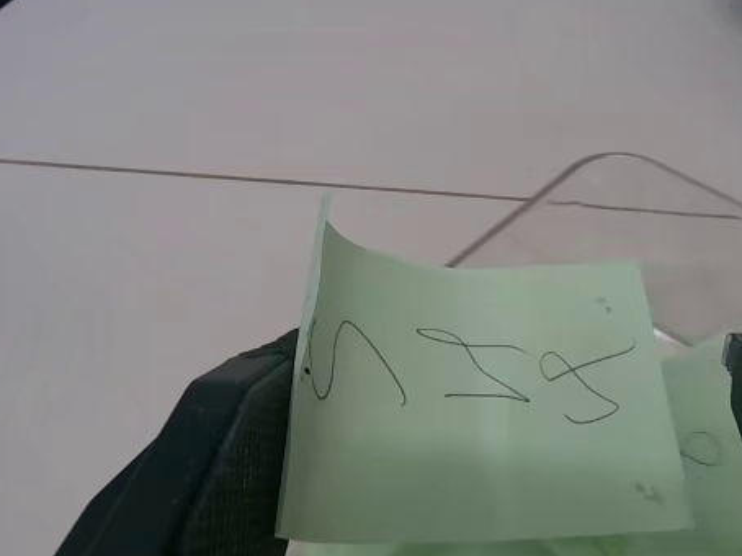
width of the pale green note at (476, 406): 5.8 cm
the pale green note at (476, 406) observed depth: 10.0 cm
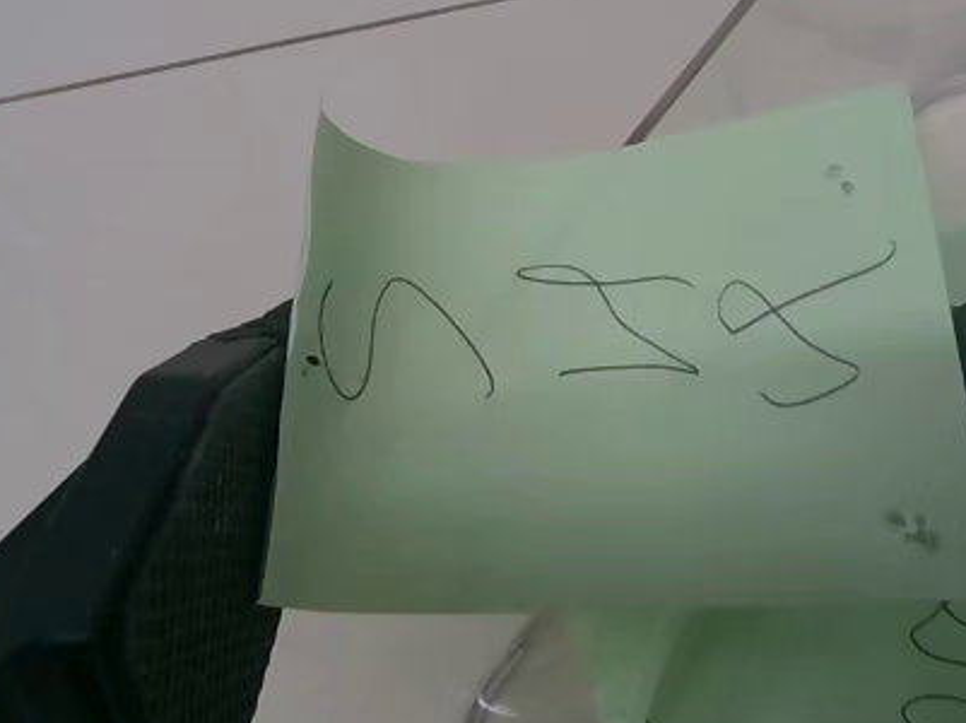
the pale green note at (641, 377) observed depth: 8.7 cm
